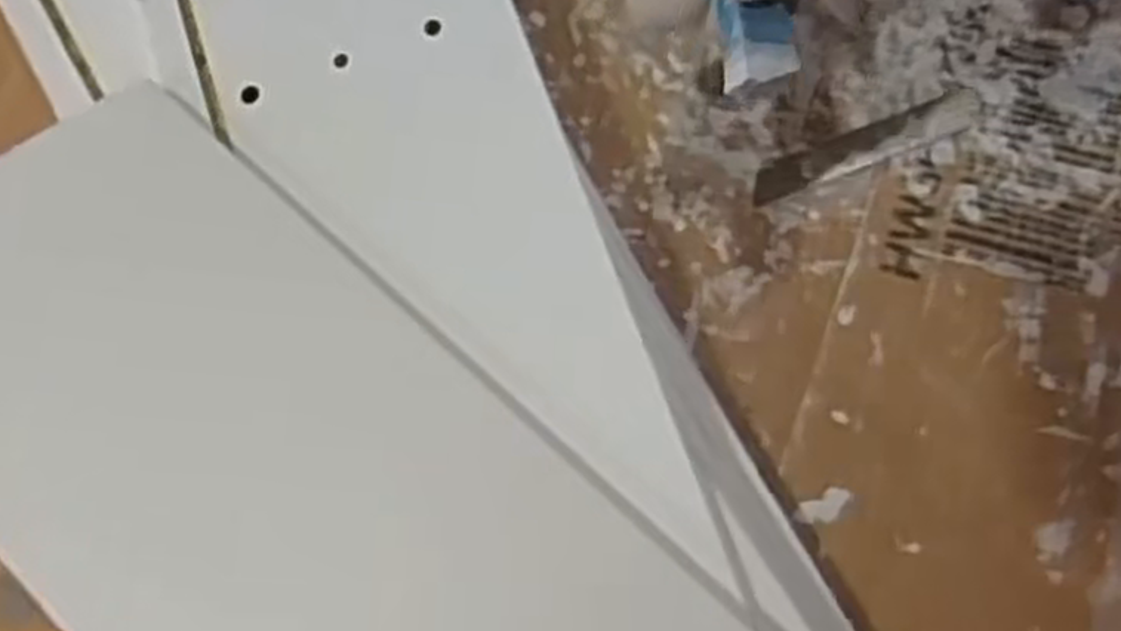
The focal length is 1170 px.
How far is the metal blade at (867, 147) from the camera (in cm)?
48.3
